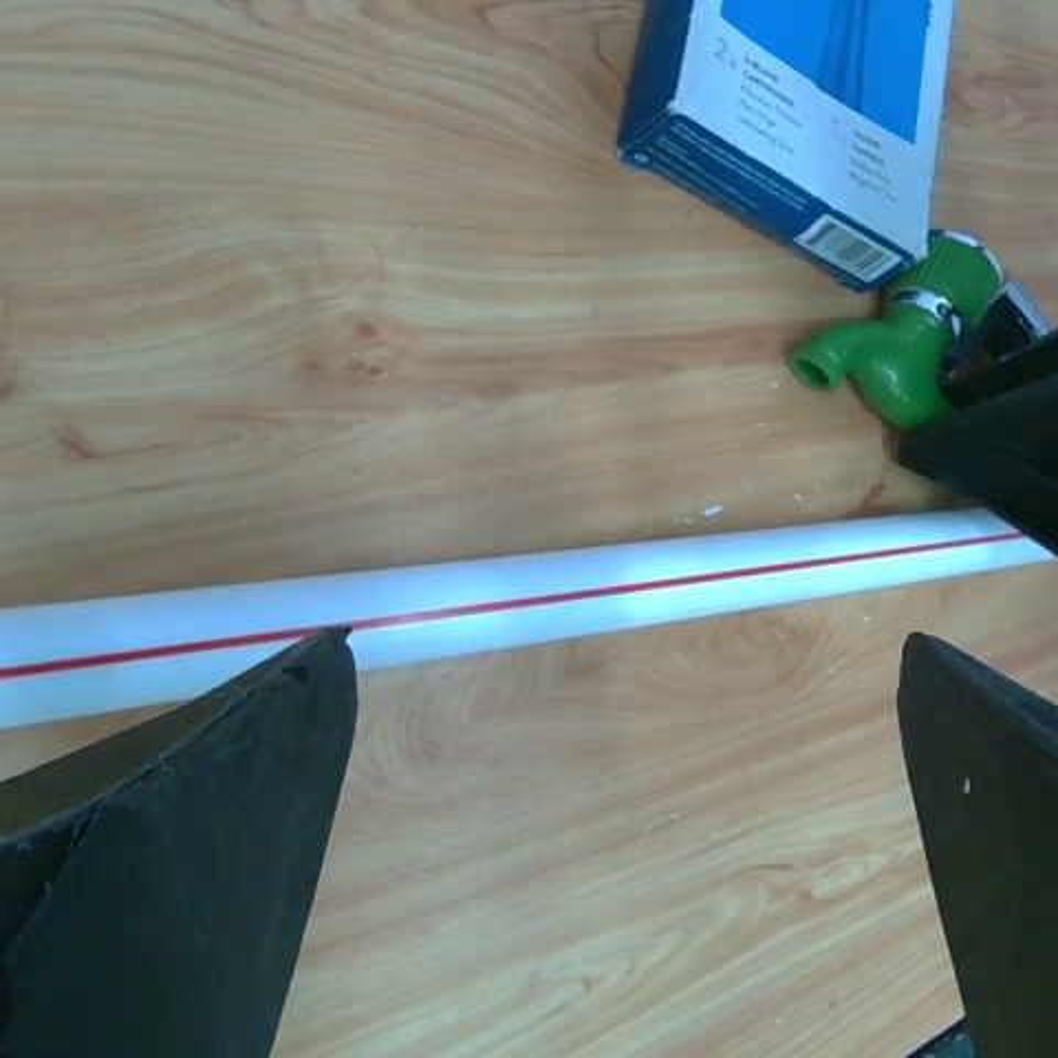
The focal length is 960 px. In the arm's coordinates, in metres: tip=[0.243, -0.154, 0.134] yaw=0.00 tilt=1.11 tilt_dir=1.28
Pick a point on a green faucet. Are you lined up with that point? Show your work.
Green faucet: at (884, 364)
Going straight down, the gripper lands at: (410, 657)
Gap right in the picture ≈ 0.168 m
Gap up in the picture ≈ 0.108 m
Picture right, in the arm's axes = (cos(yaw), sin(yaw)) = (cos(0.00), sin(0.00)) = (1.000, 0.000)
Picture up, in the arm's axes = (-sin(yaw), cos(yaw)) = (0.000, 1.000)
Move = gap right * picture right + gap up * picture up = 0.168 * (1.000, 0.000) + 0.108 * (0.000, 1.000) = (0.168, 0.108) m
Target = tip + move = (0.243, -0.154) + (0.168, 0.108) = (0.411, -0.046) m
Distance to move = sqrt(0.168^2 + 0.108^2) = 0.200 m
Lined up (within 0.02 m)? 0.200 >= 0.02, so no
